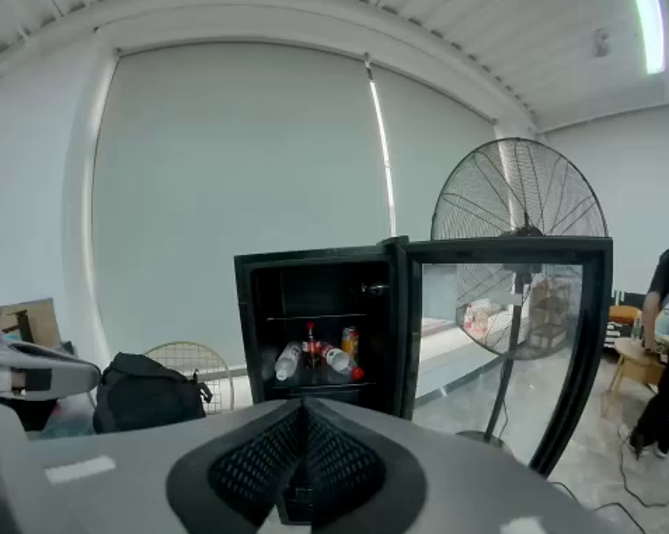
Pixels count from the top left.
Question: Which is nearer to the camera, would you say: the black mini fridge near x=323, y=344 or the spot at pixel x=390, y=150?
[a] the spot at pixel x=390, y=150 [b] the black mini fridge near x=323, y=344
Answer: [b] the black mini fridge near x=323, y=344

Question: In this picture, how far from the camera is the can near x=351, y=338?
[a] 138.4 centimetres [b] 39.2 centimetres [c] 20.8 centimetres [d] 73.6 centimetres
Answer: [d] 73.6 centimetres

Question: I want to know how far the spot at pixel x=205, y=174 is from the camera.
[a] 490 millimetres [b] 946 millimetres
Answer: [b] 946 millimetres

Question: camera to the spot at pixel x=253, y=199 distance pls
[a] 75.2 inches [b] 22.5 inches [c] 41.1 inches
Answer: [c] 41.1 inches

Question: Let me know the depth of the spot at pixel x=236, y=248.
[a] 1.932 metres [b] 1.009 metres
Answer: [b] 1.009 metres

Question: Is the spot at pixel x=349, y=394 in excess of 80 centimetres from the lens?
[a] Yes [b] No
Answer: [b] No

